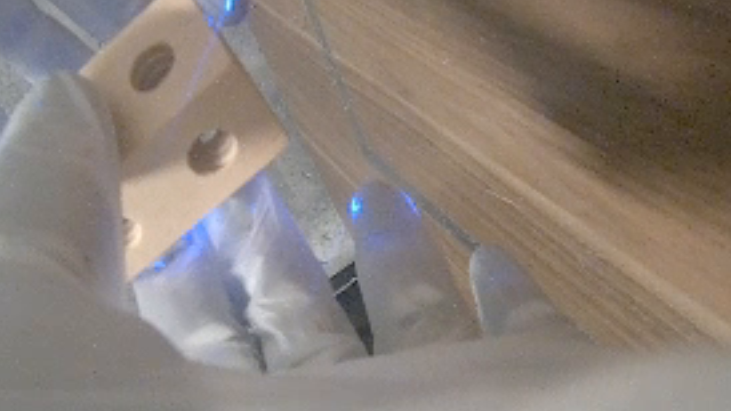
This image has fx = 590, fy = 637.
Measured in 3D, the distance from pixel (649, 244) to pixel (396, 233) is 12.5 cm.
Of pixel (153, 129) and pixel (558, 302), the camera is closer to pixel (153, 129).
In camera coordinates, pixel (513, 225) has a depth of 31.9 cm.
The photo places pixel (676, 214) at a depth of 20.4 cm.
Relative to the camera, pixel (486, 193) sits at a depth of 32.6 cm.
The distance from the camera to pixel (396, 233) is 14.2 cm.
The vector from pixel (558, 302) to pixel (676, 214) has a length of 12.3 cm.
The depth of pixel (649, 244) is 22.4 cm.
